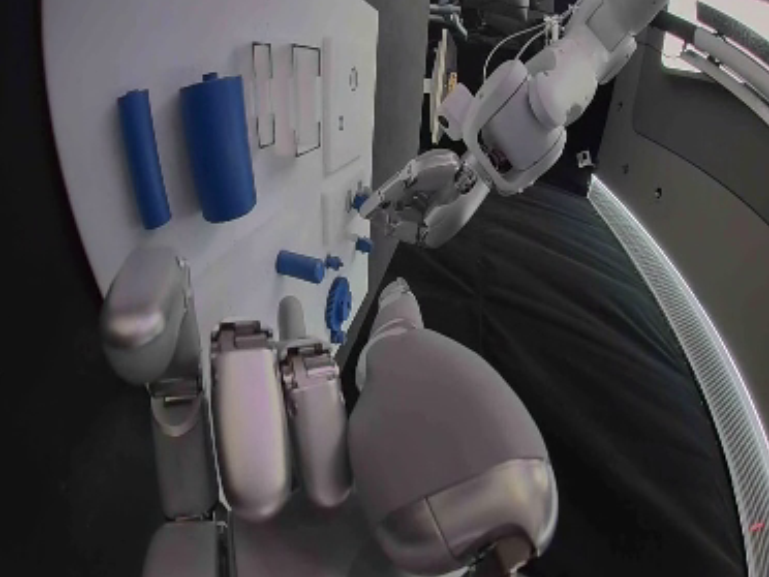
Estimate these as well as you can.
distance from the thick cylinder @ [216, 127] to the blue gear @ [340, 300] is roughly 25.9 centimetres
The physical length of the thick cylinder @ [216, 127] comes to roughly 5.8 centimetres.
The thick cylinder @ [216, 127] sits 10.7 centimetres from the camera.
